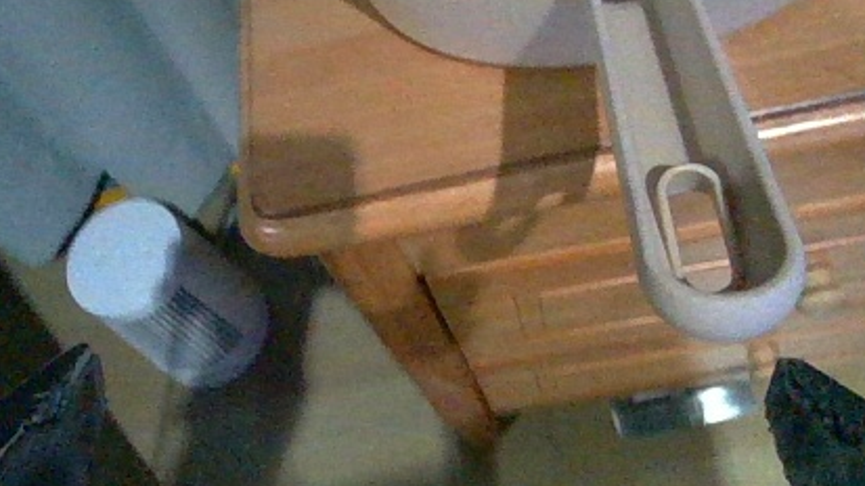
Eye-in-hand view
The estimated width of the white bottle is 121 millimeters.
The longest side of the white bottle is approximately 214 millimeters.
